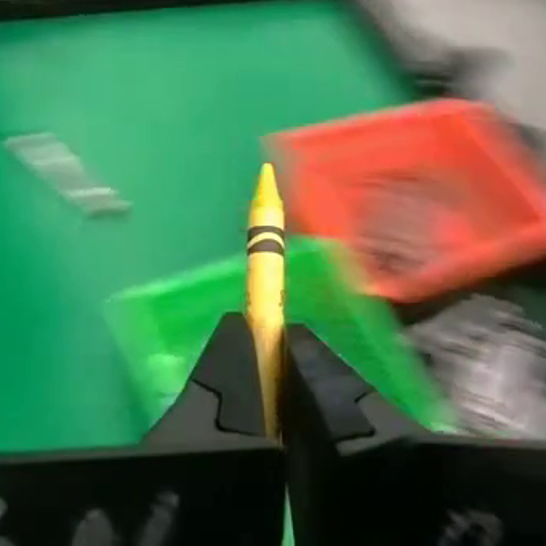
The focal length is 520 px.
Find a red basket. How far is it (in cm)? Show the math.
Location: (417, 170)
Edge pixels: (401, 109), (455, 287)
Size in pixels = sqrt((455 - 401)**2 + (287 - 109)**2) = 186 px
Actual size ~ 12.4 cm
Depth = focal length * actual size / size in pixels = 520 * 12.4 / 186 = 34.7 cm
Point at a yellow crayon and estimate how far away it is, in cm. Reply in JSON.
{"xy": [264, 297], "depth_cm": 10.4}
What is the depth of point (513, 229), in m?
0.358
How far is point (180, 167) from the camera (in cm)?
34.8
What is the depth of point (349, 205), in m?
0.362
